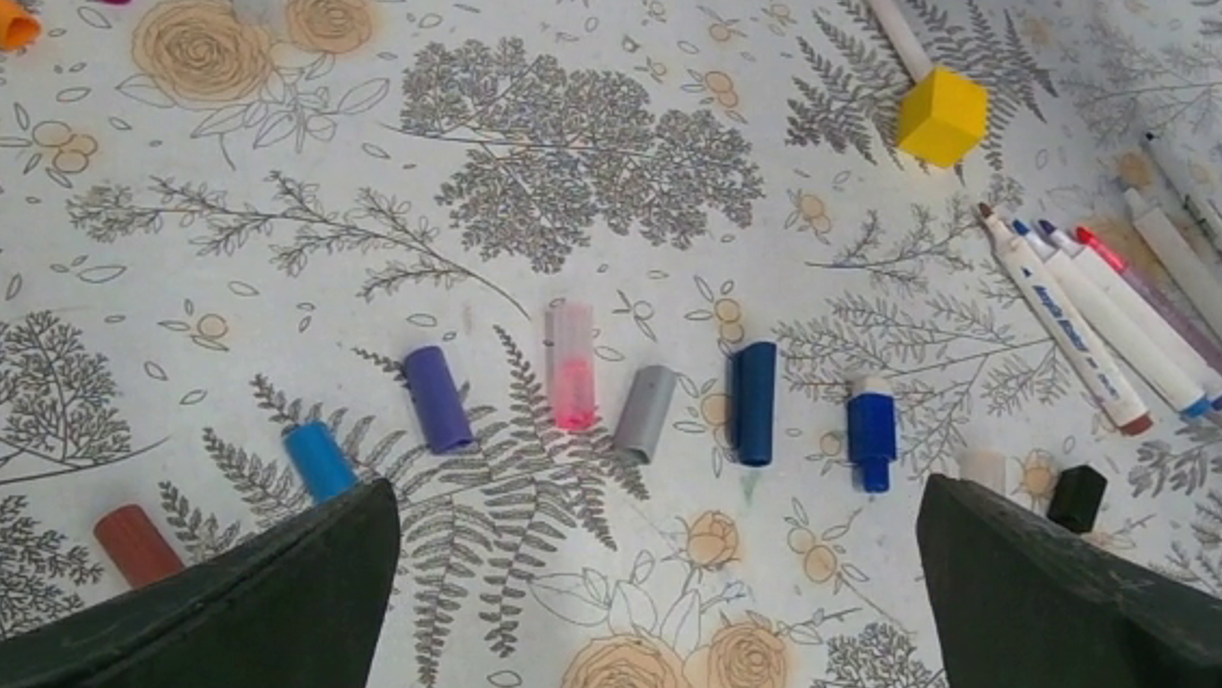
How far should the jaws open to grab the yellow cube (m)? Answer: That'd be about 0.035 metres.
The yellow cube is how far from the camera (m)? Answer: It's about 0.365 metres away.
